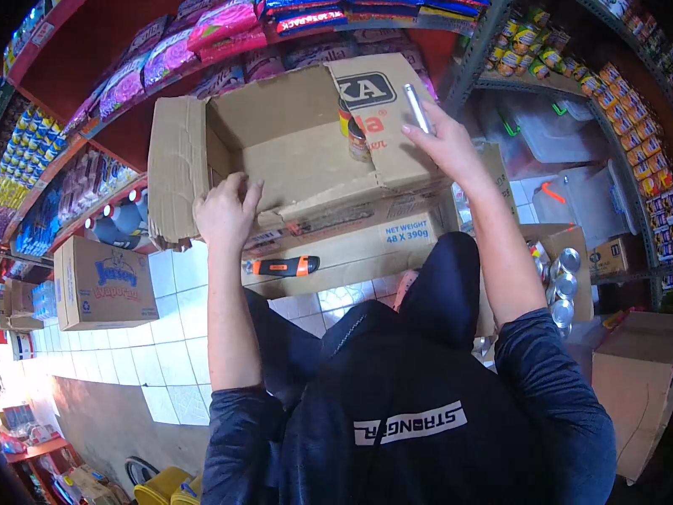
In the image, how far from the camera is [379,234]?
555 millimetres

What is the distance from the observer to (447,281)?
1.677ft

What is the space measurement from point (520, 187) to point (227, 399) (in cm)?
129.5

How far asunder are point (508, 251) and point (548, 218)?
85.1cm

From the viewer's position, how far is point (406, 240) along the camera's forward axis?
54.6 centimetres

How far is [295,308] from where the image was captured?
2.967ft

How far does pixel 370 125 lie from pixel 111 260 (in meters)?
1.026

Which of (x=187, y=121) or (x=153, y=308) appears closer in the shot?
(x=187, y=121)

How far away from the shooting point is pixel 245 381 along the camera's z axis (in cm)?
29.7

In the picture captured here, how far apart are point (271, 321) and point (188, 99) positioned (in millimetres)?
516

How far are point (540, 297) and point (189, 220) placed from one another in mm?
496

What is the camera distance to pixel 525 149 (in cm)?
79.8

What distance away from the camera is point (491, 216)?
0.265 meters

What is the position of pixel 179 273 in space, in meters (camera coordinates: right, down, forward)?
(-0.680, 0.089, 0.961)

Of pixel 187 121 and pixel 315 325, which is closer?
pixel 187 121

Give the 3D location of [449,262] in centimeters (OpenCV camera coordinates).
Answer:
(24.3, 2.1, 51.7)

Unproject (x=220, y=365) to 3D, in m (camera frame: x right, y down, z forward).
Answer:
(-0.154, 0.148, 0.293)

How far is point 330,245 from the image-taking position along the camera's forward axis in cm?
56.6

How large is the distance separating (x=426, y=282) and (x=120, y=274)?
3.558ft

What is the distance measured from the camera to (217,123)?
1.554ft
